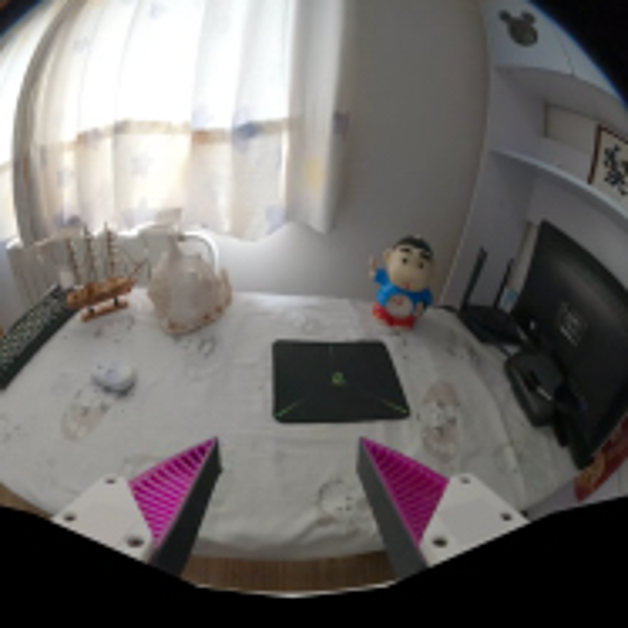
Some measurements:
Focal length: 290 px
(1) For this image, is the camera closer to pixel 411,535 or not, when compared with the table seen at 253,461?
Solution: yes
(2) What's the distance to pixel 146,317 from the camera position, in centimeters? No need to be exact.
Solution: Roughly 61 cm from the viewpoint.
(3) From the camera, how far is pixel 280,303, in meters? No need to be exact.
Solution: That's 0.73 m.
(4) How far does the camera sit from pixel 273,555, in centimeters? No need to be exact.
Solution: Approximately 28 cm.
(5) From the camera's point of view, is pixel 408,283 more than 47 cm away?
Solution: yes
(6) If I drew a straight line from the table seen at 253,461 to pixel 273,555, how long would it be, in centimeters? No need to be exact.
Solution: approx 15 cm
